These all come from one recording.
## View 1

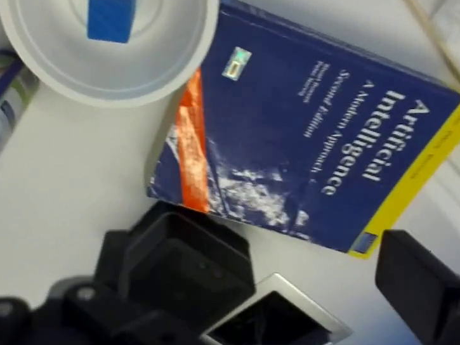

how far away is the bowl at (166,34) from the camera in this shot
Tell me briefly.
The camera is 39.1 cm from the bowl at (166,34).

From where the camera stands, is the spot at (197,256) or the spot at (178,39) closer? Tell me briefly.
The spot at (178,39).

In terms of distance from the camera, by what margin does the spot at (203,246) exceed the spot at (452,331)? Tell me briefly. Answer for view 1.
Estimated 36.5 cm.

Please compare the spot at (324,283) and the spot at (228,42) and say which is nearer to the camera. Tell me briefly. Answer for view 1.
The closer one is the spot at (228,42).

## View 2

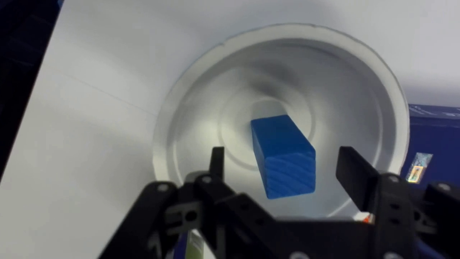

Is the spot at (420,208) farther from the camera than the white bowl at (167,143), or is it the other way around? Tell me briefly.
I think the white bowl at (167,143).

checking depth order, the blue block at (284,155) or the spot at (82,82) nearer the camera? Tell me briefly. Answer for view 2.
The nearer one is the blue block at (284,155).

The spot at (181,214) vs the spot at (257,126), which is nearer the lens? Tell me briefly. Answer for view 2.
It looks like the spot at (181,214) is nearer.

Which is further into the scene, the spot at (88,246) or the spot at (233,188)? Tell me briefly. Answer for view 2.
It's the spot at (88,246).

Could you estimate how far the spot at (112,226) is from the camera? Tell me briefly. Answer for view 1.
Looks like 51.1 cm.

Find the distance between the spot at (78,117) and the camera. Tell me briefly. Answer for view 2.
21.2 cm.

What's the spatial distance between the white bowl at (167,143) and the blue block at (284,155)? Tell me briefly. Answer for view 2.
approx 7.4 cm

